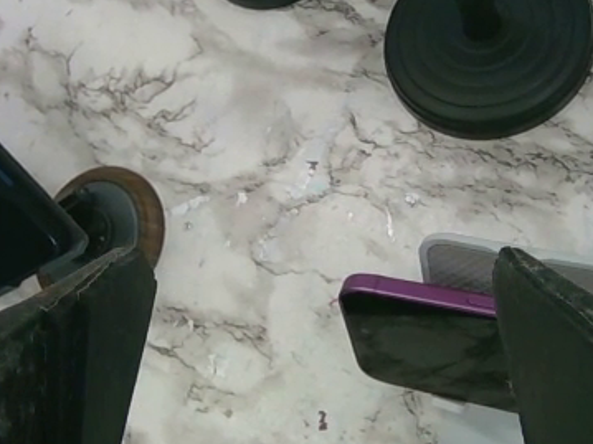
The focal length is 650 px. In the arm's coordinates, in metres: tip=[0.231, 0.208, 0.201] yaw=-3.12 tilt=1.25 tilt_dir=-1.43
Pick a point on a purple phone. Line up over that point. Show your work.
Purple phone: at (420, 349)
Going straight down, the gripper lands at: (405, 316)
Error right in the image ≈ 0.000 m
Error up in the image ≈ -0.008 m
Image right, in the arm's axes = (cos(yaw), sin(yaw)) = (cos(-3.12), sin(-3.12)) = (-1.000, -0.022)
Image up, in the arm's axes = (-sin(yaw), cos(yaw)) = (0.022, -1.000)
Move = error right × image right + error up × image up = 0.000 × (-1.000, -0.022) + (-0.008) × (0.022, -1.000) = (0.000, 0.008) m
New position = tip + move = (0.231, 0.208) + (0.000, 0.008) = (0.231, 0.216) m
Distance to move = √(0.000² + 0.008²) = 0.008 m
Lined up before moving (within 0.02 m)? 0.008 < 0.02, so yes
